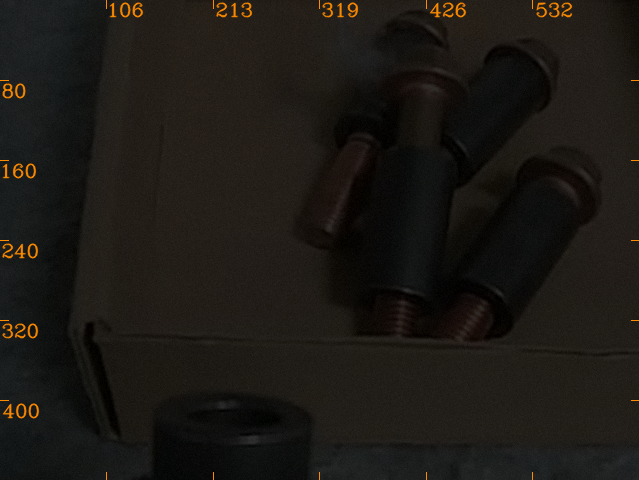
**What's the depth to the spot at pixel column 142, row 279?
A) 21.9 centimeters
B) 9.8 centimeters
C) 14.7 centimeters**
A

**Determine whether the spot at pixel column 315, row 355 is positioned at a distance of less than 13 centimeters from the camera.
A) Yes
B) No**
B

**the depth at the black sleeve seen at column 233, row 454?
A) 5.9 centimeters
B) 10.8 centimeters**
B

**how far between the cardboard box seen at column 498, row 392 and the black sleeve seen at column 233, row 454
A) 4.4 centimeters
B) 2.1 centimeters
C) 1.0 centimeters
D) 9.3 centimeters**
D

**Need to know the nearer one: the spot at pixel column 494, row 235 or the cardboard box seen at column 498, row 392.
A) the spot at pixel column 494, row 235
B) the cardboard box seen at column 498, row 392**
B

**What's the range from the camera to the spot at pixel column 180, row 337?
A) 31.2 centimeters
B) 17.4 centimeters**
B

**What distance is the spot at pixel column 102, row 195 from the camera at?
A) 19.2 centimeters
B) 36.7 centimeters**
A

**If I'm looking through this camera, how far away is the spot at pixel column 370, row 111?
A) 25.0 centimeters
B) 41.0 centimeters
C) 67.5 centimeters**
A

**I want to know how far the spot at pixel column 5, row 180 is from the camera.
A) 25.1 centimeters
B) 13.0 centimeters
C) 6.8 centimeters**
A

